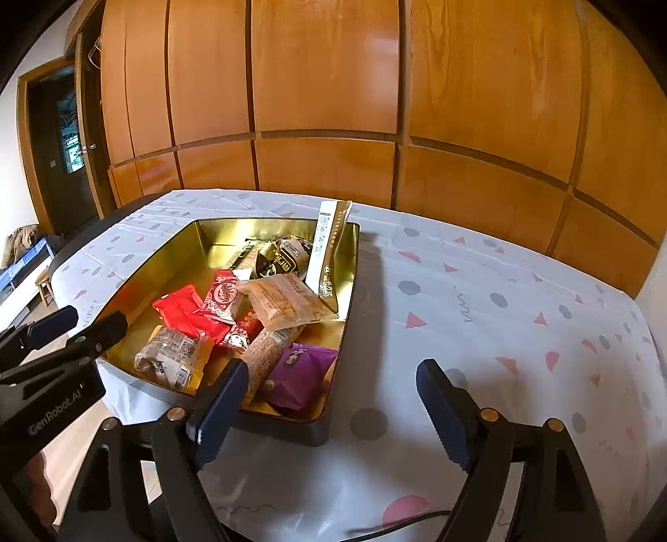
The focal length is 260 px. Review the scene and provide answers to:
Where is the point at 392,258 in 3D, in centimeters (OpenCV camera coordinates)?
(9.0, -5.1, 37.4)

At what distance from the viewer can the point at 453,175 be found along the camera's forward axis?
44.1 centimetres

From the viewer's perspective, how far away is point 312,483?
0.151 metres

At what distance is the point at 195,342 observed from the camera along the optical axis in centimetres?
21.2

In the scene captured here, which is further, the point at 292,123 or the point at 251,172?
the point at 251,172

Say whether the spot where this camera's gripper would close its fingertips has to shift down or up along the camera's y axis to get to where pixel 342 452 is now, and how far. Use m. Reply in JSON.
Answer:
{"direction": "down", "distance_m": 0.088}

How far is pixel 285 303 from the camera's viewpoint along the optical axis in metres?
0.238

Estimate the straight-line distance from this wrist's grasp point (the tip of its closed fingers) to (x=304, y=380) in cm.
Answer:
6.1

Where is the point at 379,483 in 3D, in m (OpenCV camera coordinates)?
(0.035, 0.143, 0.150)

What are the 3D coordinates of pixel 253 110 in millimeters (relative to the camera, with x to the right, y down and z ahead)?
(-200, -463, 512)

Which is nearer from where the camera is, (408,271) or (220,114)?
(408,271)

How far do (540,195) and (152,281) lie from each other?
0.707 m

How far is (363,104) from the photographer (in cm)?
42.1

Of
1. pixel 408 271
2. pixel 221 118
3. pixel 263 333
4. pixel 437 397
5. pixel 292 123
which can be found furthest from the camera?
pixel 221 118

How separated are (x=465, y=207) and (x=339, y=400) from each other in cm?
46.6

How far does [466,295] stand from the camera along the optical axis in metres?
0.314

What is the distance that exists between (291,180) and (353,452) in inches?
23.86

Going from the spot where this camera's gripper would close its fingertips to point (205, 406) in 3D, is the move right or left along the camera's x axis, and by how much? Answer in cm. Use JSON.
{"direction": "left", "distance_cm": 4.3}

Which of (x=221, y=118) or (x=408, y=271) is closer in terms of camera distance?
(x=408, y=271)

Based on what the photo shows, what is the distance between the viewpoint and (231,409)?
0.278 ft

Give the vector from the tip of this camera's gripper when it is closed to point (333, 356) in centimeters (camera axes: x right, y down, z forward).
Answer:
(0.0, 1.4, 6.7)

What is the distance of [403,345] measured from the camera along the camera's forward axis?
25.5 cm

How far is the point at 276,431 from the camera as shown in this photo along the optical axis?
158mm

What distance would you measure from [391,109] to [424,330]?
430 millimetres

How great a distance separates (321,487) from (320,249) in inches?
9.97

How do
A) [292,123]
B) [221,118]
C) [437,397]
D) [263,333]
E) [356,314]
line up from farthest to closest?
[221,118] → [292,123] → [356,314] → [263,333] → [437,397]

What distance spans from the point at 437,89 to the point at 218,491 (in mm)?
643
